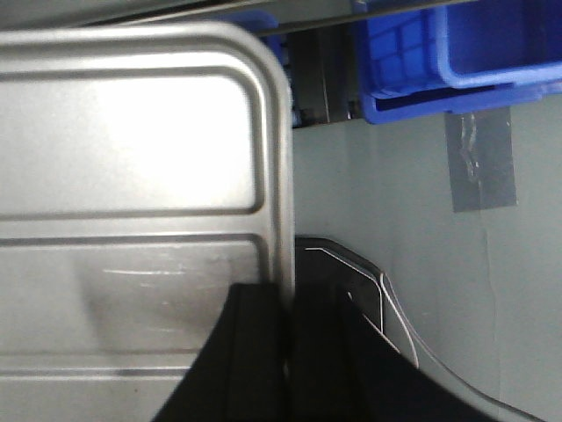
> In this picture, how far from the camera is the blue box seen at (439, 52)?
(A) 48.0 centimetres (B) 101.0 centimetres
(A)
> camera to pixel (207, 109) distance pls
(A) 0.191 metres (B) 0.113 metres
(B)
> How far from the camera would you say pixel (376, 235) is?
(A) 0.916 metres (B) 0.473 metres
(A)
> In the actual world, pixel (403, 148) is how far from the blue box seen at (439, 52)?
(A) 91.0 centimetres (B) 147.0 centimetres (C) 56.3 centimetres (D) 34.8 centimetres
(C)
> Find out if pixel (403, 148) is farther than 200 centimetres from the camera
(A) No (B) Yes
(A)
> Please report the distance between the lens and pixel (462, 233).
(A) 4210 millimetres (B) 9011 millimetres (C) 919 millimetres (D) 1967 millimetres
(C)
